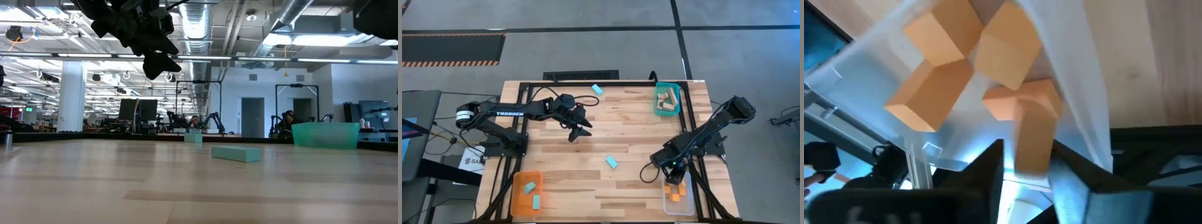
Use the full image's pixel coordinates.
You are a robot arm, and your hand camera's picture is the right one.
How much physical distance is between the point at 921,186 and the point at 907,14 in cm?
19.0

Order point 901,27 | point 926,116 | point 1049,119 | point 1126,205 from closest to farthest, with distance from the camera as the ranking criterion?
point 1126,205
point 1049,119
point 926,116
point 901,27

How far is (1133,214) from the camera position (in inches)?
1.66

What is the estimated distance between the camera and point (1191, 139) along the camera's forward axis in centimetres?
13.3

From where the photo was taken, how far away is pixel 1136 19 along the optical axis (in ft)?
0.318

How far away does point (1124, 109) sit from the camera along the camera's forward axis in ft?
0.476

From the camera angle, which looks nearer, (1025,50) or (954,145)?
(1025,50)

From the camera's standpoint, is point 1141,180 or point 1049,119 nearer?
point 1049,119

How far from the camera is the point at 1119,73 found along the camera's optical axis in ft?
0.405

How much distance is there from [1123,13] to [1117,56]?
2.5cm

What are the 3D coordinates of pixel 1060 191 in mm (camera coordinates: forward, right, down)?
(82, 23, 32)

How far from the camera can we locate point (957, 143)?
0.716 ft

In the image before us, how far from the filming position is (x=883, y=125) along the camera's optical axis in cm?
18.9

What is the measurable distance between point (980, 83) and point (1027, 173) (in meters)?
0.101

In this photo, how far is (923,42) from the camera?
11.9 cm

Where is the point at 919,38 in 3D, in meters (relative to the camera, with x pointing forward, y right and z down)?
(0.118, -0.050, -0.044)

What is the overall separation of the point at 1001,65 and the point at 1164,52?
0.086 meters

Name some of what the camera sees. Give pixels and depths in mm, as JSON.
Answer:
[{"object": "orange rectangular block", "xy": [1031, 133], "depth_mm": 93}]
